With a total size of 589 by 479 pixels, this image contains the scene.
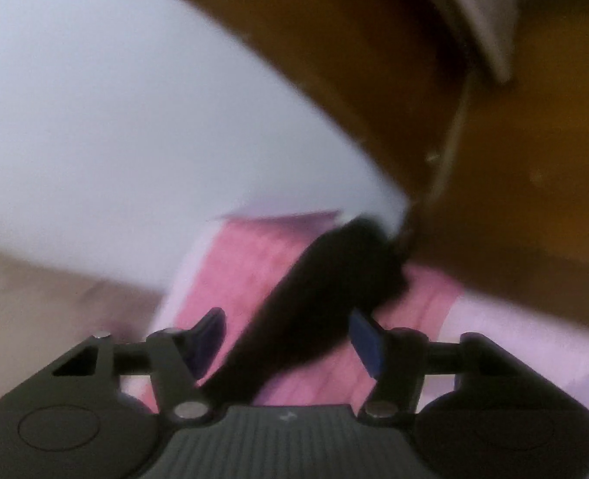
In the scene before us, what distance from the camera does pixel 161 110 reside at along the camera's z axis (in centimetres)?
37.4

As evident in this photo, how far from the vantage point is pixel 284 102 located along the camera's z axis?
48.5 centimetres

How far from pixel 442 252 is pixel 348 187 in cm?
33.6

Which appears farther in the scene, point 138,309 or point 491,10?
point 491,10

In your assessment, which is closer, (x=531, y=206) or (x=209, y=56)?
(x=209, y=56)

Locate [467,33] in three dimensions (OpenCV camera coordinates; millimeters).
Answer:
(481, -583, 686)

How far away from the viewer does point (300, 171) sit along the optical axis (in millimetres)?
525

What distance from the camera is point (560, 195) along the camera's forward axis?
55.8cm

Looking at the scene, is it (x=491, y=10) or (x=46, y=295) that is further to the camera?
(x=491, y=10)

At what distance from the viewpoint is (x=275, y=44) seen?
460 millimetres

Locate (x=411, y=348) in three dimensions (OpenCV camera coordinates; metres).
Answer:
(0.031, 0.029, 0.079)

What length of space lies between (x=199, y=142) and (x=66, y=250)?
222mm

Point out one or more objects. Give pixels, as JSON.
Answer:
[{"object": "sleeve", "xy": [326, 287]}]

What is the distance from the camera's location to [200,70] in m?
0.395

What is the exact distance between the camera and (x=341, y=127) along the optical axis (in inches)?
22.64

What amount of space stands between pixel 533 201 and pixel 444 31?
550mm

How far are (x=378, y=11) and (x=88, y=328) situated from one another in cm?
80.8

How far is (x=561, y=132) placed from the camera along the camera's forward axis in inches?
23.07
